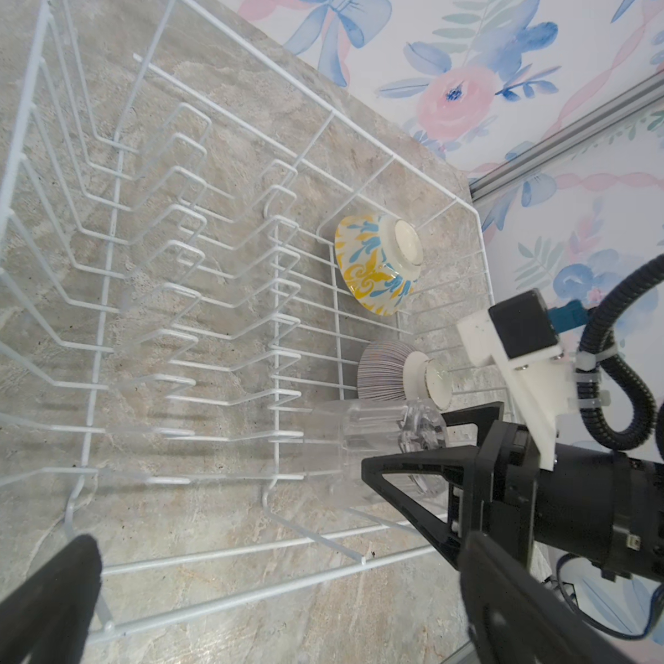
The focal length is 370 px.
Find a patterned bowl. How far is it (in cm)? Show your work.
Location: (376, 240)
Endpoints: (338, 265), (421, 265)
Apparent size = 421 - 338 = 83 px
Real size: about 9.0 cm
Distance from the camera = focal length * real size / apparent size = 370 * 9.0 / 83 = 40.1 cm
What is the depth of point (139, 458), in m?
0.268
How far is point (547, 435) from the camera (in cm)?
21.0
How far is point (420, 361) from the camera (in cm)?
37.6
